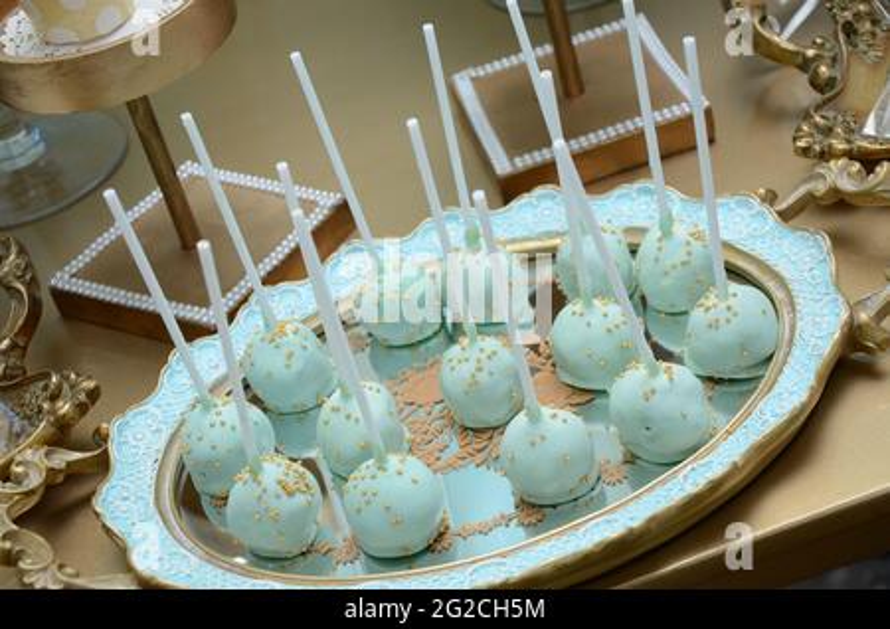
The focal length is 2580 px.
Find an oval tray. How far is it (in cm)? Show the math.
Location: (523, 535)
Edge pixels: (113, 535), (843, 339)
Apparent span = sqrt((843 - 113)^2 + (535 - 339)^2) = 756 px
Physical span ≈ 30.3 cm
Depth = focal length * physical span / apparent span = 2580 * 30.3 / 756 = 103.4 cm
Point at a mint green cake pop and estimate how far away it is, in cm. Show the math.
Location: (275, 509)
Edge pixels: (269, 558), (279, 455)
Apparent span = sqrt((279 - 269)^2 + (558 - 455)^2) = 103 px
Physical span ≈ 4.1 cm
Depth = focal length * physical span / apparent span = 2580 * 4.1 / 103 = 102.7 cm
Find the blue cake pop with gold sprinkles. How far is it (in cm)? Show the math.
Location: (386, 479)
Edge pixels: (279, 167), (410, 550)
Apparent span = sqrt((410 - 279)^2 + (550 - 167)^2) = 405 px
Physical span ≈ 15.8 cm
Depth = focal length * physical span / apparent span = 2580 * 15.8 / 405 = 100.7 cm
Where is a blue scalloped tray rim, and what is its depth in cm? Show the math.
Location: (533, 556)
Edge pixels: (93, 503), (841, 295)
Apparent span = sqrt((841 - 93)^2 + (503 - 295)^2) = 776 px
Physical span ≈ 32.4 cm
Depth = focal length * physical span / apparent span = 2580 * 32.4 / 776 = 107.7 cm
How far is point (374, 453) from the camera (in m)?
1.01
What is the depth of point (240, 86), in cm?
143.0
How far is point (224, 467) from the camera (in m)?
1.06
